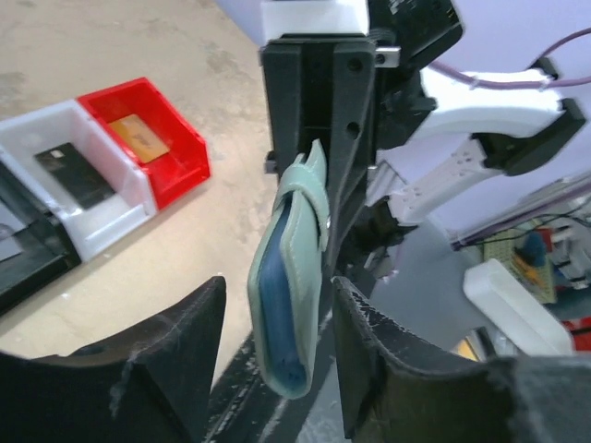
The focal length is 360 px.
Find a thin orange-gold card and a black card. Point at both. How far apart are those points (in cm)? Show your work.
Thin orange-gold card: at (130, 128), depth ≈ 59.2 cm
Black card: at (62, 161), depth ≈ 50.8 cm
Gap across the image ≈ 9.0 cm
Depth gap = 59.2 - 50.8 = 8.4 cm
Distance = √(gap across the image² + depth gap²) = √(9.0² + 8.4²) = 12.3 cm
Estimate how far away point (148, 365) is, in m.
0.083
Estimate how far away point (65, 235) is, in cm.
41.7
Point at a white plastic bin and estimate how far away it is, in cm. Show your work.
Location: (38, 131)
Edge pixels: (39, 198), (112, 140)
Apparent size = √((112 - 39)² + (198 - 140)²) = 93 px
Physical size ≈ 12.1 cm
Distance = focal length × physical size / apparent size = 360 × 12.1 / 93 = 46.8 cm
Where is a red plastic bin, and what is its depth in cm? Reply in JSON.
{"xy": [175, 173], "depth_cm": 60.7}
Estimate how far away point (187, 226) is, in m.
0.581
